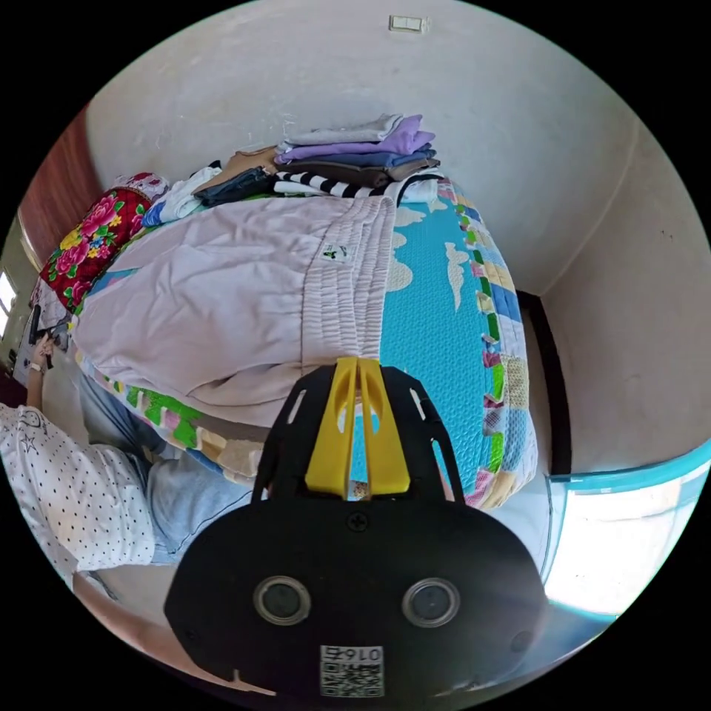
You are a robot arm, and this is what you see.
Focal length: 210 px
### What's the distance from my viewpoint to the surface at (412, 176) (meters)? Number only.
0.325

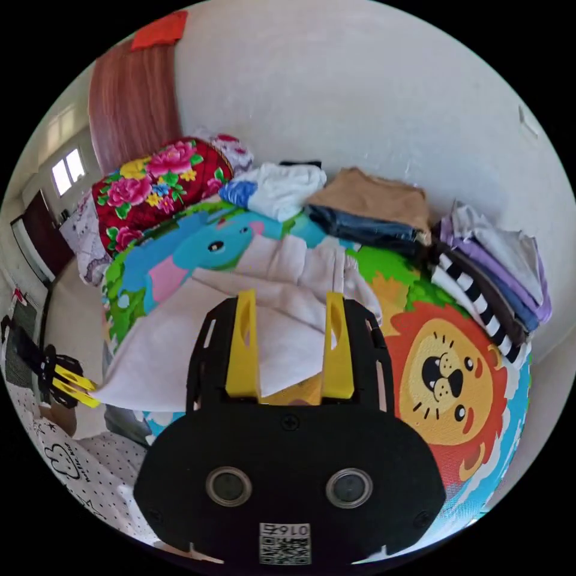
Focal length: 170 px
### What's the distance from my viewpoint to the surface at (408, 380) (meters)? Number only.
0.177

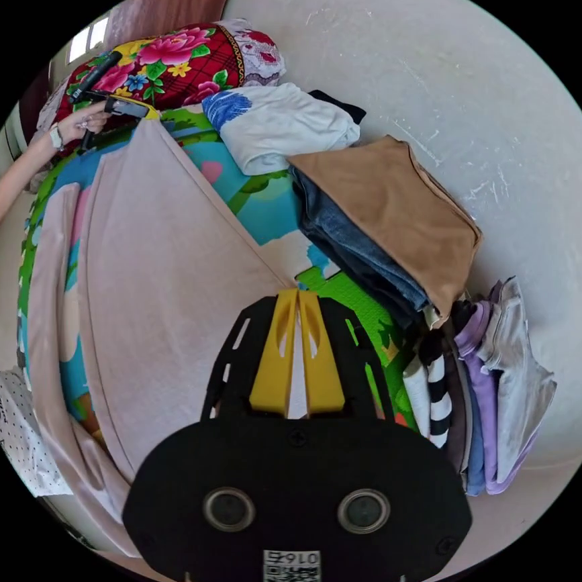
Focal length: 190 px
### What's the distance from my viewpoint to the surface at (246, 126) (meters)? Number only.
0.255

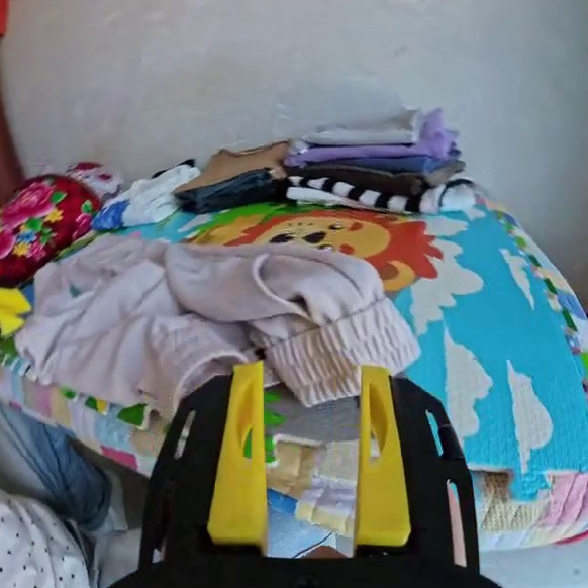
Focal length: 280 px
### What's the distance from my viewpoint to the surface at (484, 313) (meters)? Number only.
0.266

